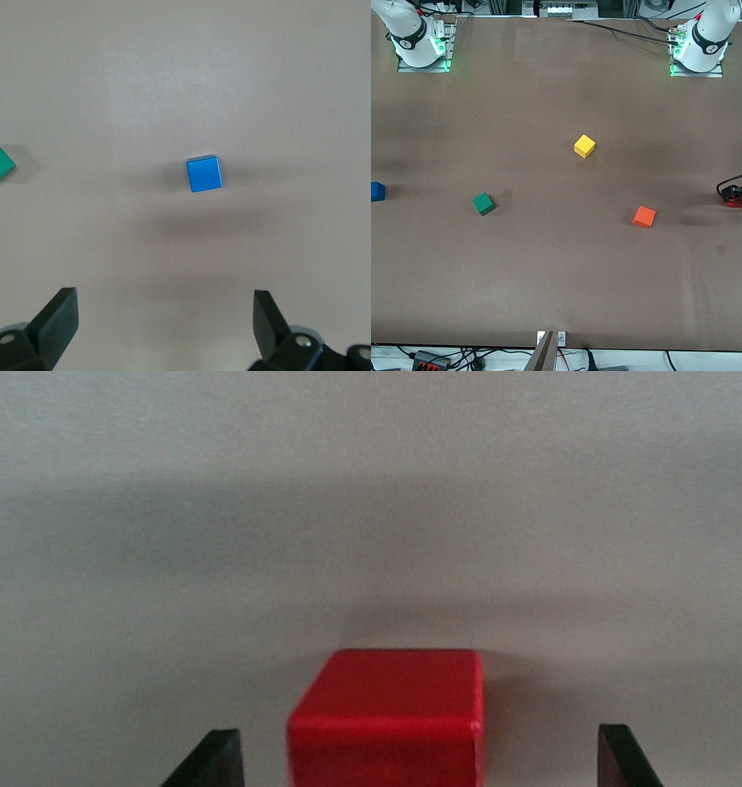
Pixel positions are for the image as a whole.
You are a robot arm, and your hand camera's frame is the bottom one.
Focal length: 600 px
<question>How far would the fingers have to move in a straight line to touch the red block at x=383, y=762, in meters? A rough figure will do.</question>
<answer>0.02 m</answer>
